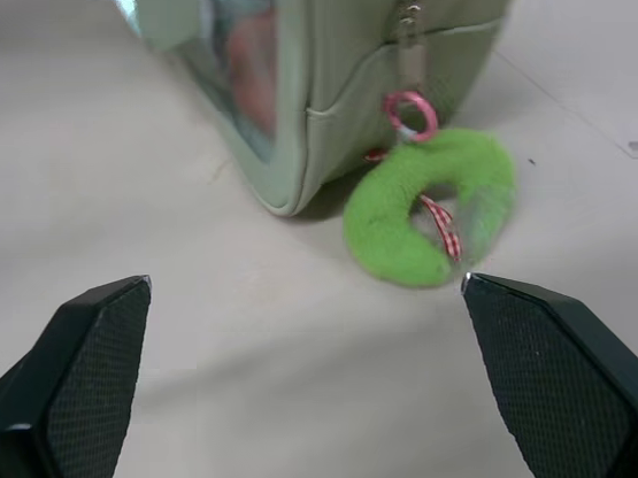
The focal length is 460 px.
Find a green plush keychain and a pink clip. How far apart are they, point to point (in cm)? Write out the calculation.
Green plush keychain: pixel (466, 160), depth: about 19.4 cm
Pink clip: pixel (424, 107), depth: about 17.2 cm
Offset in the image plane: about 3.0 cm
Depth offset = 19.4 - 17.2 = 2.2 cm
Distance = sqrt(offset in the image plane^2 + depth offset^2) = sqrt(3.0^2 + 2.2^2) = 3.7 cm
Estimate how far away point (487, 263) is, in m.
0.180
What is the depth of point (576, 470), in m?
0.066
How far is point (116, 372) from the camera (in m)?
0.079
